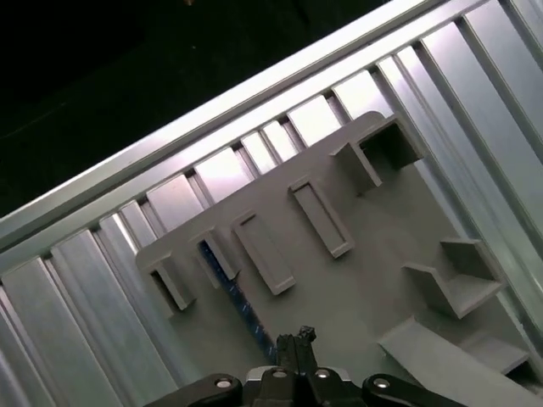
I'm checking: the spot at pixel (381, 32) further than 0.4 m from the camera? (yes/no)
No.
